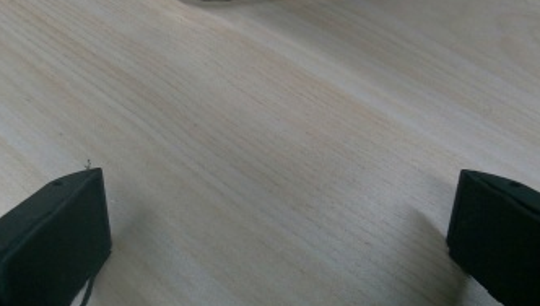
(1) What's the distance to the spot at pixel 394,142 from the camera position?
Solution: 115 millimeters, roughly.
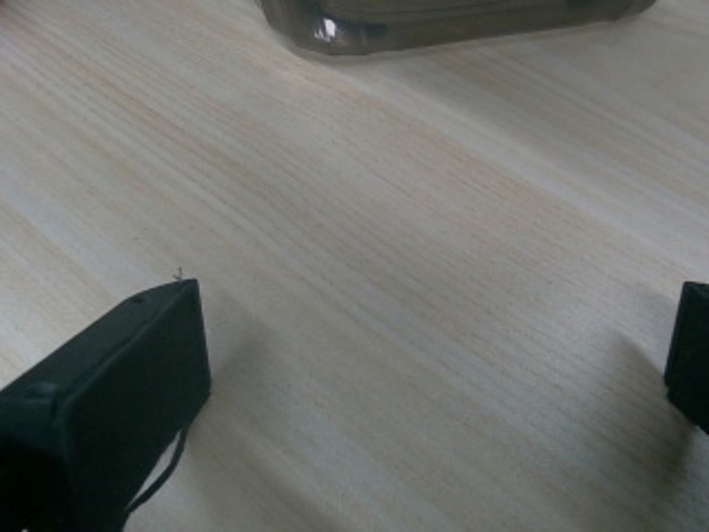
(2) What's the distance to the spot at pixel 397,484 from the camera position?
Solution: 89 millimeters, roughly.
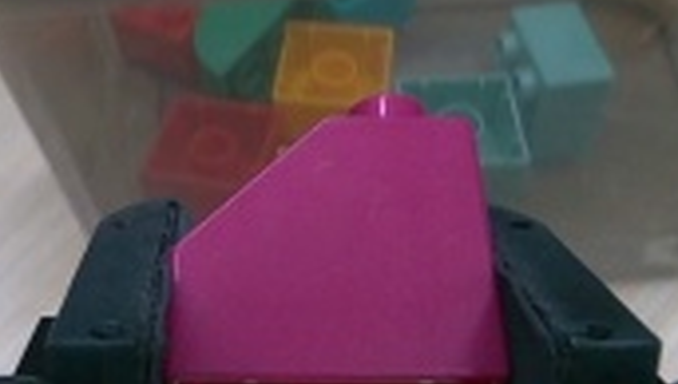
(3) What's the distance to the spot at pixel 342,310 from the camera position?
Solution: 89 millimeters, roughly.
